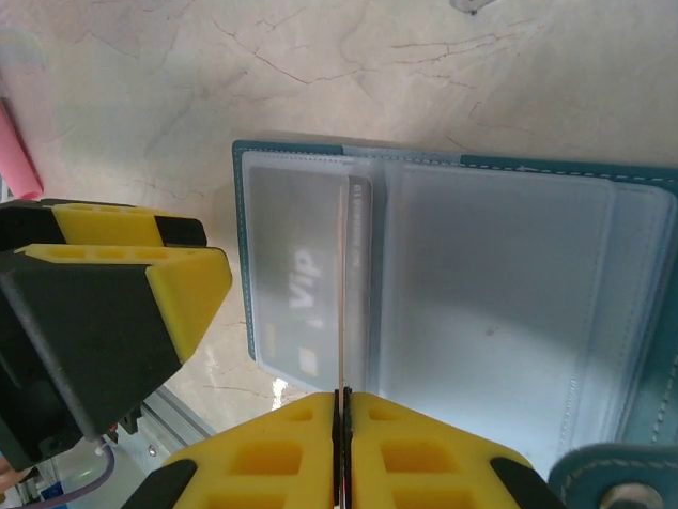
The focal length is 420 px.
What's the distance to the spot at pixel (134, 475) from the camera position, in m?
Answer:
0.415m
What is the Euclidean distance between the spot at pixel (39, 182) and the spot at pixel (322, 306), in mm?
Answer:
364mm
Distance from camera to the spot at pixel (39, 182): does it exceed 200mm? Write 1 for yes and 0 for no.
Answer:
1
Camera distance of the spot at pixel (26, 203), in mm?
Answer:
175mm
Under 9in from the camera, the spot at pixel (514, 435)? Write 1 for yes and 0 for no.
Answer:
1
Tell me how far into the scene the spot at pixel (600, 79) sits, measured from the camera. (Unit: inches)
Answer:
3.6in
